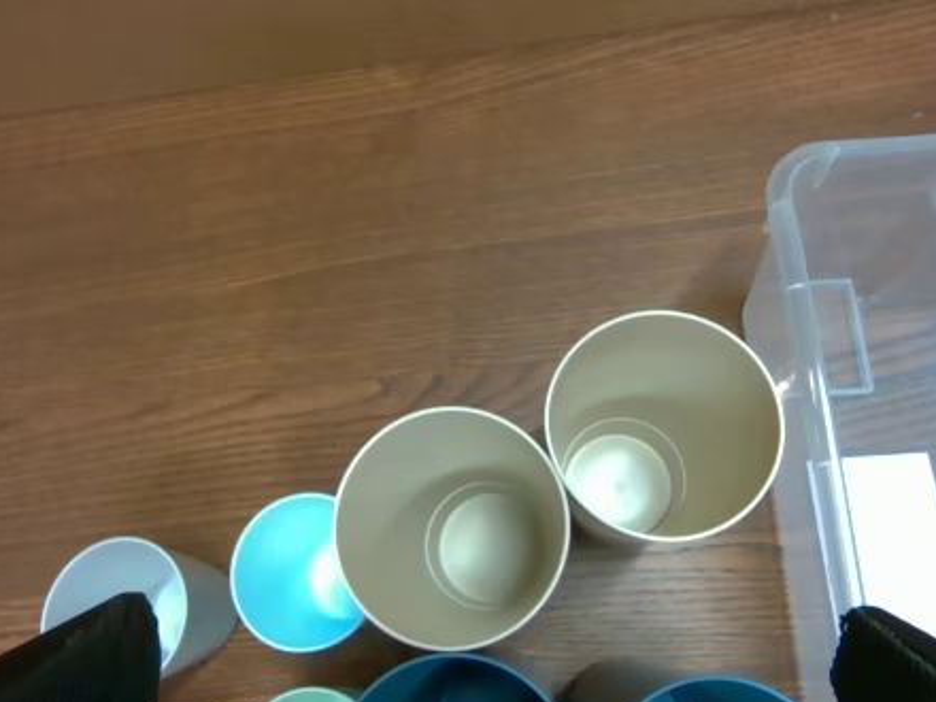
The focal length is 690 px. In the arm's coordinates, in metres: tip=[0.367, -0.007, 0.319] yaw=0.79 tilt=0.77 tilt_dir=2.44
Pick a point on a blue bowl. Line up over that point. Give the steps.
Blue bowl: pixel (298, 609)
Spot straight below the gripper: (532, 614)
Gap right in the picture: about -0.128 m
Gap up in the picture: about -0.002 m
Picture right, in the arm's axes = (cos(yaw), sin(yaw)) = (cos(0.79), sin(0.79)) = (0.704, 0.710)
Picture up, in the arm's axes = (-sin(yaw), cos(yaw)) = (-0.710, 0.704)
Move = gap right * picture right + gap up * picture up = -0.128 * (0.704, 0.710) + (-0.002) * (-0.710, 0.704) = (-0.089, -0.092) m
Target = tip + move = (0.367, -0.007) + (-0.089, -0.092) = (0.278, -0.099) m
Distance to move = sqrt((-0.089)^2 + (-0.092)^2) = 0.128 m
Lined up already (within 0.02 m)? 0.128 >= 0.02, so no
